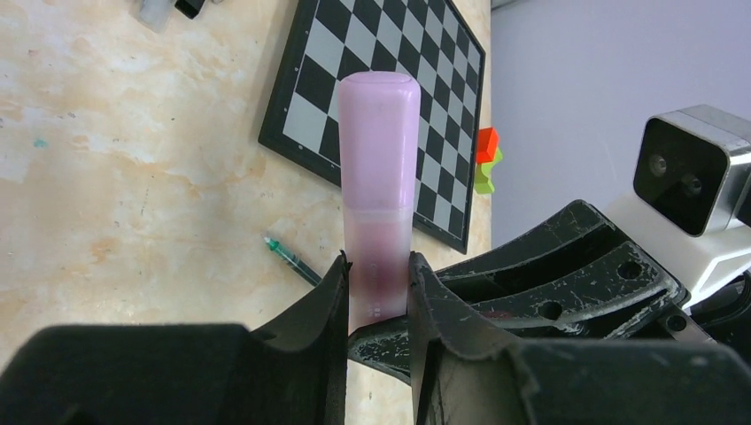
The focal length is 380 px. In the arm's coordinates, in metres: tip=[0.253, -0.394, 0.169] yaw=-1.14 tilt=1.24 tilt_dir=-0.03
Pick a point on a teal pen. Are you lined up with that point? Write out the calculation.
Teal pen: pixel (301, 267)
Where the gripper would land if it went straight down: (187, 263)
Gap right in the image: about 0.086 m
Gap up in the image: about -0.002 m
Image right, in the arm's axes = (cos(yaw), sin(yaw)) = (cos(-1.14), sin(-1.14)) = (0.418, -0.909)
Image up, in the arm's axes = (-sin(yaw), cos(yaw)) = (0.909, 0.418)
Move = gap right * image right + gap up * image up = 0.086 * (0.418, -0.909) + (-0.002) * (0.909, 0.418) = (0.034, -0.079) m
Target = tip + move = (0.253, -0.394) + (0.034, -0.079) = (0.287, -0.473) m
Distance to move = sqrt(0.034^2 + (-0.079)^2) = 0.086 m
Lined up (within 0.02 m)? 0.086 >= 0.02, so no
